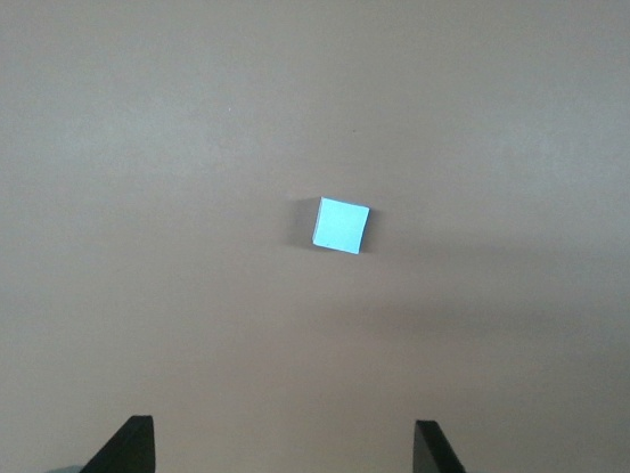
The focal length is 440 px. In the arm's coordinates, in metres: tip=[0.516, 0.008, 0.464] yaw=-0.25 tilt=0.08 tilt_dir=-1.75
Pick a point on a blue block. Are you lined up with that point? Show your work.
Blue block: pixel (340, 221)
Going straight down, the gripper lands at: (303, 267)
Offset right in the image ≈ 0.048 m
Offset up in the image ≈ 0.065 m
Image right, in the arm's axes = (cos(yaw), sin(yaw)) = (cos(-0.25), sin(-0.25)) = (0.969, -0.247)
Image up, in the arm's axes = (-sin(yaw), cos(yaw)) = (0.247, 0.969)
Move = offset right × image right + offset up × image up = 0.048 × (0.969, -0.247) + 0.065 × (0.247, 0.969) = (0.063, 0.051) m
Target = tip + move = (0.516, 0.008) + (0.063, 0.051) = (0.579, 0.059) m
Length of the move = √(0.063² + 0.051²) = 0.081 m
Lined up (within 0.02 m)? 0.081 ≥ 0.02, so no
